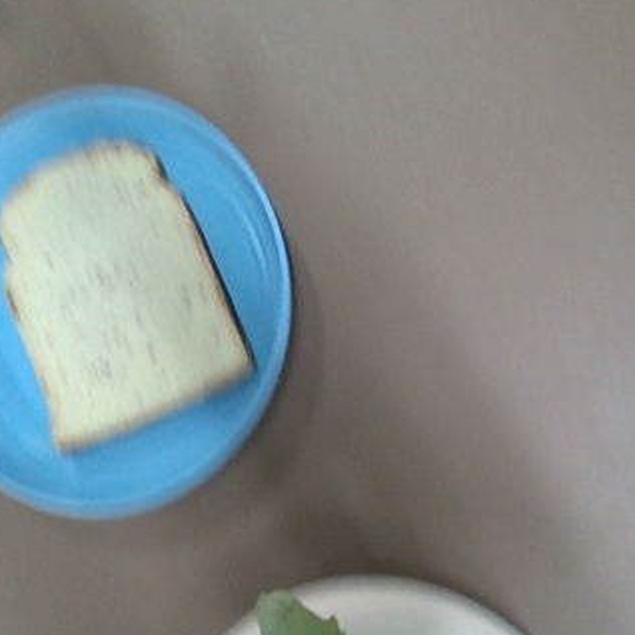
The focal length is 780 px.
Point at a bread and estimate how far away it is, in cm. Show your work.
Location: (114, 292)
Opposite edges: (57, 161), (159, 417)
Size in the image = sqrt((159 - 57)^2 + (417 - 161)^2) = 276 px
Actual size ≈ 13.3 cm
Depth = focal length * actual size / size in the image = 780 * 13.3 / 276 = 37.6 cm
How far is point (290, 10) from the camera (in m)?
0.369
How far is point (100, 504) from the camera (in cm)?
36.4
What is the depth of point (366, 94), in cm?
36.3
